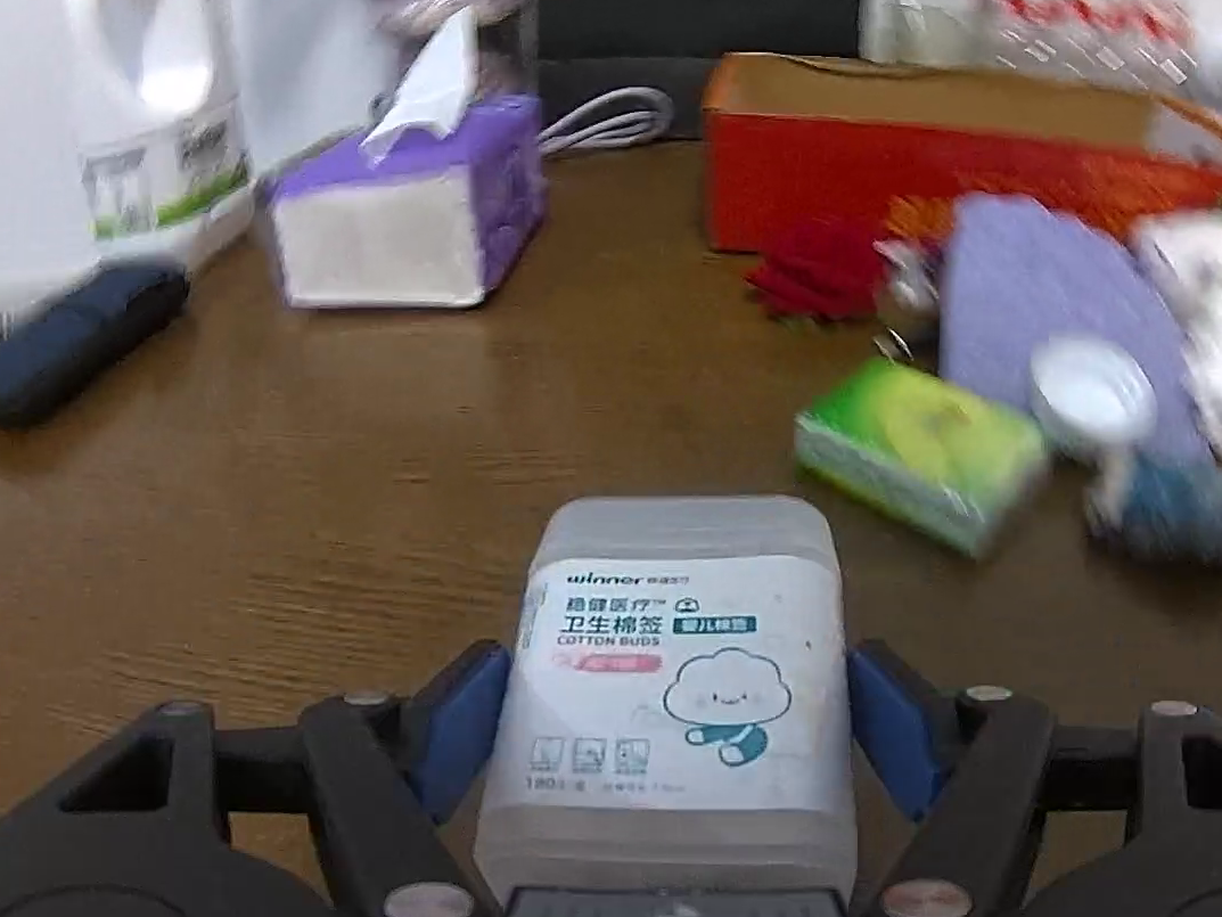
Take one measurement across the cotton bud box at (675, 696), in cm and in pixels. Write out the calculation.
Physical size ≈ 5.1 cm
Endpoints: (505, 696), (849, 697)
Size in pixels = √((849 - 505)² + (697 - 696)²) = 344 px
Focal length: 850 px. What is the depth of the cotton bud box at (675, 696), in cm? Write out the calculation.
Depth = focal length · physical size / size in pixels = 850 · 5.1 / 344 = 12.6 cm
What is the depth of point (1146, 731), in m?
0.084
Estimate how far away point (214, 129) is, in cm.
41.8
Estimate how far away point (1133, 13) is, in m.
0.568
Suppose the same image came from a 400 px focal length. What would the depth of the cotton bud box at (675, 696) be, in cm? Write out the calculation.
Depth = focal length · physical size / size in pixels = 400 · 5.1 / 344 = 5.9 cm
